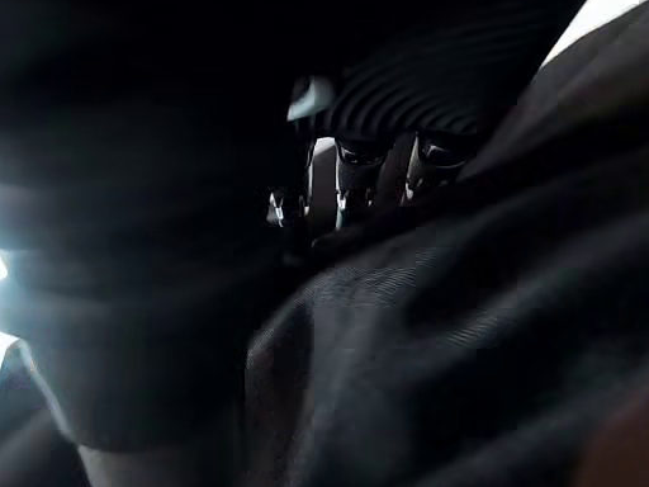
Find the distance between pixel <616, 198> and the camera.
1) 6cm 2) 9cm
2) 9cm
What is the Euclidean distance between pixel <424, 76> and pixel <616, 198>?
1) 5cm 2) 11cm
1) 5cm
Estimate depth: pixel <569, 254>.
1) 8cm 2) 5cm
1) 8cm
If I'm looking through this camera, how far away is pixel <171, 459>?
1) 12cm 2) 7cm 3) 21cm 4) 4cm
2) 7cm
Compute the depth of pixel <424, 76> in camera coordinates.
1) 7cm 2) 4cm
1) 7cm
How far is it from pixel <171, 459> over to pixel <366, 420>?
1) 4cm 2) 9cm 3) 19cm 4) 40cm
1) 4cm
